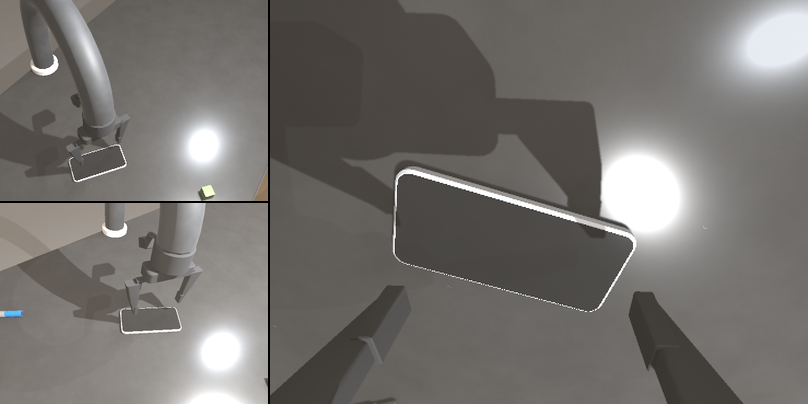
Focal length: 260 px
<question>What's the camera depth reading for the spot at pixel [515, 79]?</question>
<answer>129 mm</answer>
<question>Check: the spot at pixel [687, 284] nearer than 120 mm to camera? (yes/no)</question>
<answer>no</answer>
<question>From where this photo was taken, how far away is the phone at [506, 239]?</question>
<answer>163 mm</answer>
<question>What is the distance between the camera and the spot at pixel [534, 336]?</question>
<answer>216 mm</answer>
